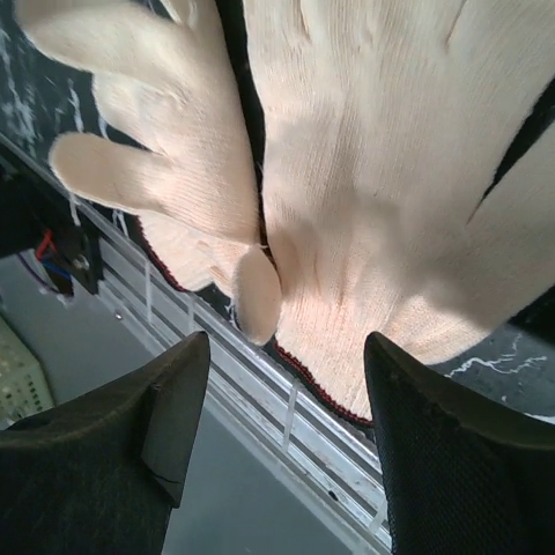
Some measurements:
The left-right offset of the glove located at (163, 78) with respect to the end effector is 49 mm left.
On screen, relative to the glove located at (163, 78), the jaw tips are lower.
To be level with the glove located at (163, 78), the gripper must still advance 92 mm.
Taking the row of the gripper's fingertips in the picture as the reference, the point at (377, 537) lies below it.
